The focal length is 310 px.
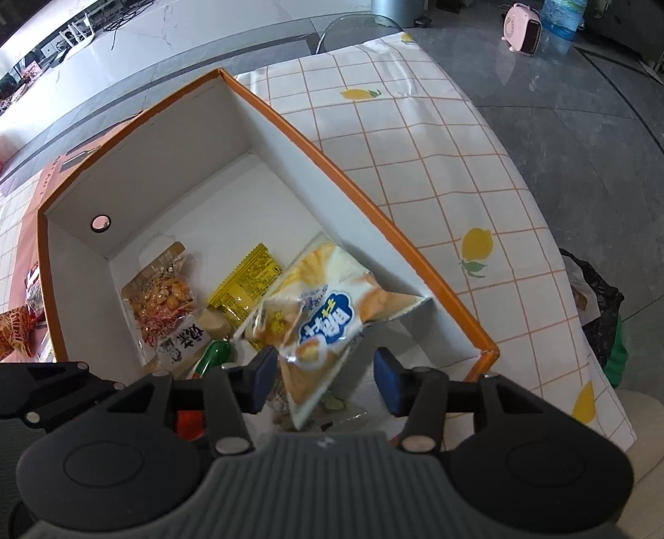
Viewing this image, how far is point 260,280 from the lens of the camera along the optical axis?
0.873ft

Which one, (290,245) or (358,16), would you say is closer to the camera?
(290,245)

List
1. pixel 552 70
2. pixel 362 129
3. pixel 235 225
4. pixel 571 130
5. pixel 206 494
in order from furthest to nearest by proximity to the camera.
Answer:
pixel 552 70 > pixel 571 130 > pixel 362 129 > pixel 235 225 > pixel 206 494

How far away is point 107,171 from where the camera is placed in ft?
0.73

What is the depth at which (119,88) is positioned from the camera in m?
1.14

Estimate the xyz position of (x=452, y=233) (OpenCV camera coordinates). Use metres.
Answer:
(0.112, -0.034, 0.279)

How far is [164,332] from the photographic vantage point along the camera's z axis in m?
0.25

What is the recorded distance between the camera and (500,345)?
232 millimetres

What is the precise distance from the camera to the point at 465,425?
20.5cm

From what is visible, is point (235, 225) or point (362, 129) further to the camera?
point (362, 129)

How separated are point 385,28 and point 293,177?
53.16 inches

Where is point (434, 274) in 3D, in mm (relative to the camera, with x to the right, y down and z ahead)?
(52, 2, 153)

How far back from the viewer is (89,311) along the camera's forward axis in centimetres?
21.4

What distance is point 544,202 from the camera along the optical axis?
0.75 meters

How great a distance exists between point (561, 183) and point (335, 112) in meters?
0.84

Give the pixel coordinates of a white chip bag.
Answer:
(327,315)

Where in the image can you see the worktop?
(437, 171)

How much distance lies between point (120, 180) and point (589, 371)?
480 mm

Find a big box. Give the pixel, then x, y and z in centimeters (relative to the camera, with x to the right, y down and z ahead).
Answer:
(373, 222), at (2.2, -2.6, 17.0)

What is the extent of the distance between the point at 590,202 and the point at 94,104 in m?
2.19
